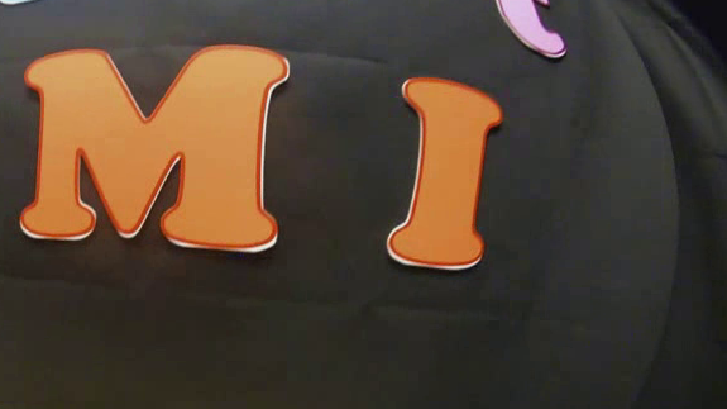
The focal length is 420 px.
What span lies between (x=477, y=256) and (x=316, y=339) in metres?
0.29

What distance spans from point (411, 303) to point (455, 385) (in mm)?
199

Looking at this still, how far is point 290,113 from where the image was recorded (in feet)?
1.78

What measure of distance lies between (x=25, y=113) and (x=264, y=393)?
0.62 metres

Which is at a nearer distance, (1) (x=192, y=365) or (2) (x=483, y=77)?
(1) (x=192, y=365)

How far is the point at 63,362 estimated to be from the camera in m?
0.44

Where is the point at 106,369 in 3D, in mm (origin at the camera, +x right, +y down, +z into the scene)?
(-374, 276, 466)

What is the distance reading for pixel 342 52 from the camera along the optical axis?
0.57 m

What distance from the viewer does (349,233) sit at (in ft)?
1.86

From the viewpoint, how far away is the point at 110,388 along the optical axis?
467mm

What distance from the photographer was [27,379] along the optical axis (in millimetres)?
422

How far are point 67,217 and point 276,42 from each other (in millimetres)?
415

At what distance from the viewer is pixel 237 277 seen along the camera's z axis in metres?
0.52

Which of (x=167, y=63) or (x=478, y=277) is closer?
(x=167, y=63)

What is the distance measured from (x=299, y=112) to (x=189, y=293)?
1.069ft

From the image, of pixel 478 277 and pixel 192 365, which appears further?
pixel 478 277

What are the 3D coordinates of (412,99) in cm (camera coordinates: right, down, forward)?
(8.6, -17.8, 59.7)

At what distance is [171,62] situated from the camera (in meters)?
0.50

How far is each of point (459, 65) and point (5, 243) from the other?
0.78 meters

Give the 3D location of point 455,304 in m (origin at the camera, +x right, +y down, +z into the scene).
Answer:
(0.154, 0.164, 0.621)

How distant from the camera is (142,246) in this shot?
0.48 meters
